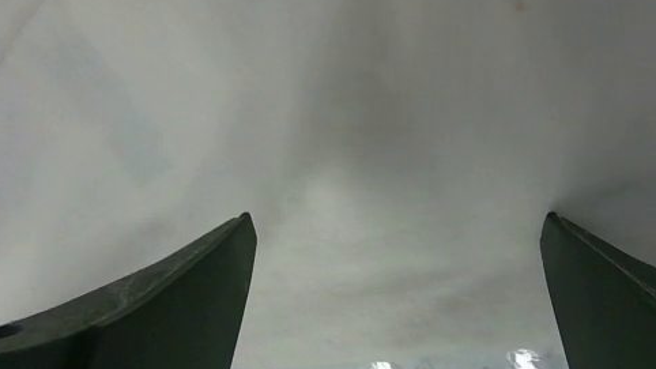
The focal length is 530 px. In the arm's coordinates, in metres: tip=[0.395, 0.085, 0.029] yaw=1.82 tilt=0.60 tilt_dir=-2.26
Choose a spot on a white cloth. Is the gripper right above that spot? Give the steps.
White cloth: pixel (396, 45)
Where the gripper would land: (418, 203)
Offset right in the image ~ -0.006 m
Offset up in the image ~ 0.049 m
Image right, in the arm's axes = (cos(yaw), sin(yaw)) = (cos(1.82), sin(1.82)) = (-0.247, 0.969)
Image up, in the arm's axes = (-sin(yaw), cos(yaw)) = (-0.969, -0.247)
Move = offset right * image right + offset up * image up = -0.006 * (-0.247, 0.969) + 0.049 * (-0.969, -0.247) = (-0.046, -0.018) m
Target = tip + move = (0.395, 0.085) + (-0.046, -0.018) = (0.349, 0.067) m
Distance to move = sqrt((-0.046)**2 + (-0.018)**2) = 0.049 m
Lined up (within 0.02 m)? 0.049 >= 0.02, so no
